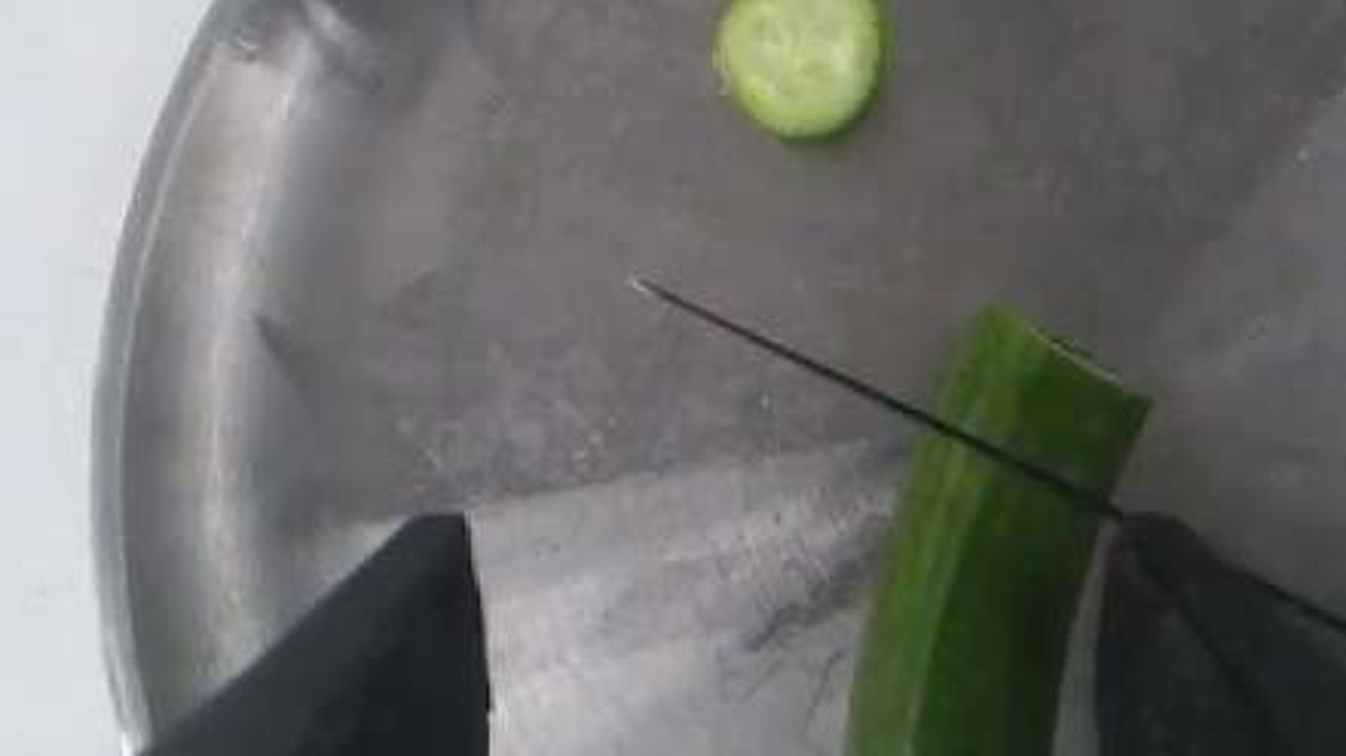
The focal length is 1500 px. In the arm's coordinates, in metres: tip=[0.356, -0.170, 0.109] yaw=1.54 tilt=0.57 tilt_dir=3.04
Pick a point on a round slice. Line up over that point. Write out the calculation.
Round slice: at (796, 53)
Going straight down, the gripper lands at: (758, 591)
Offset right in the picture ≈ 0.004 m
Offset up in the picture ≈ 0.072 m
Picture right, in the arm's axes = (cos(yaw), sin(yaw)) = (cos(1.54), sin(1.54)) = (0.031, 1.000)
Picture up, in the arm's axes = (-sin(yaw), cos(yaw)) = (-1.000, 0.031)
Move = offset right × picture right + offset up × picture up = 0.004 × (0.031, 1.000) + 0.072 × (-1.000, 0.031) = (-0.072, 0.006) m
Target = tip + move = (0.356, -0.170) + (-0.072, 0.006) = (0.284, -0.164) m
Distance to move = √((-0.072)² + 0.006²) = 0.072 m
Lined up before the move (within 0.02 m)? 0.072 ≥ 0.02, so no
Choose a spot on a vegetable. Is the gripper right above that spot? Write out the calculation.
Vegetable: at (952, 705)
Going straight down, the gripper lands at: (758, 591)
Offset right in the picture ≈ 0.021 m
Offset up in the picture ≈ -0.011 m
Picture right, in the arm's axes = (cos(yaw), sin(yaw)) = (cos(1.54), sin(1.54)) = (0.031, 1.000)
Picture up, in the arm's axes = (-sin(yaw), cos(yaw)) = (-1.000, 0.031)
Move = offset right × picture right + offset up × picture up = 0.021 × (0.031, 1.000) + (-0.011) × (-1.000, 0.031) = (0.012, 0.021) m
Target = tip + move = (0.356, -0.170) + (0.012, 0.021) = (0.368, -0.149) m
Distance to move = √(0.012² + 0.021²) = 0.024 m
Lined up (within 0.02 m)? 0.024 ≥ 0.02, so no
